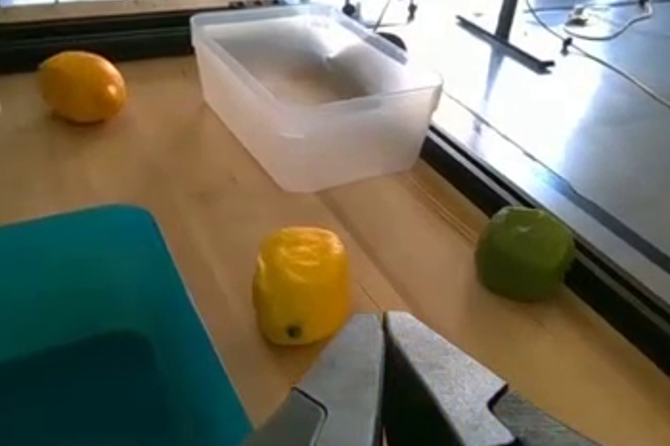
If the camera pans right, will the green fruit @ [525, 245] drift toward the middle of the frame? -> yes
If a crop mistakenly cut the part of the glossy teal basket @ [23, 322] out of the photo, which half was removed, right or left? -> left
